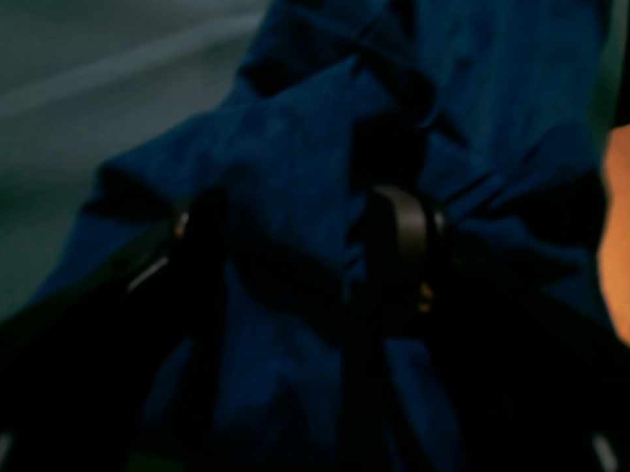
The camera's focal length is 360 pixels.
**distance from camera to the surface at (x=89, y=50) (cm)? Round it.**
13

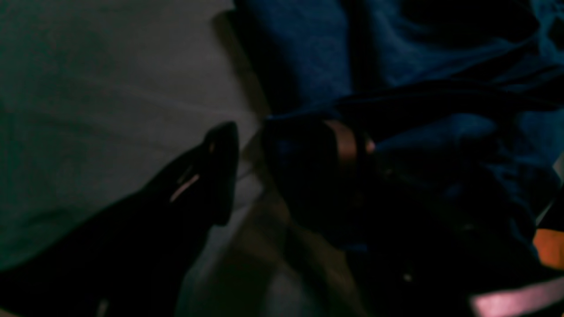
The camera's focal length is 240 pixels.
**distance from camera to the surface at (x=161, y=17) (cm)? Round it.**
11

